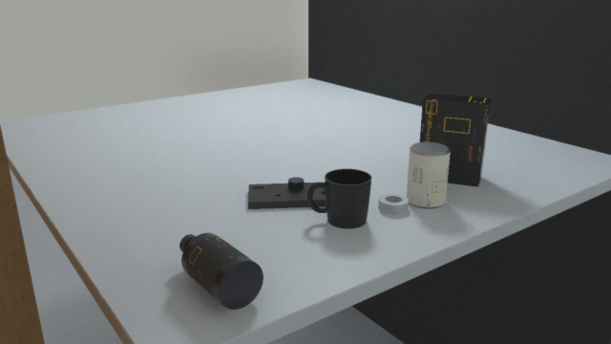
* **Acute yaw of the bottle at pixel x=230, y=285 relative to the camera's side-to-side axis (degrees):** 51°
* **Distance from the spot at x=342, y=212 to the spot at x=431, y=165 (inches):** 7.6 inches
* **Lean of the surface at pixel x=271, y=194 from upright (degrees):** 89°
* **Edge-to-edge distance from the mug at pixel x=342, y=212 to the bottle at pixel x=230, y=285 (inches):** 8.0 inches
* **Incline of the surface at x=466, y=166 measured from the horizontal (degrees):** 90°
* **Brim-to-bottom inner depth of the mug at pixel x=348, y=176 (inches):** 3.2 inches
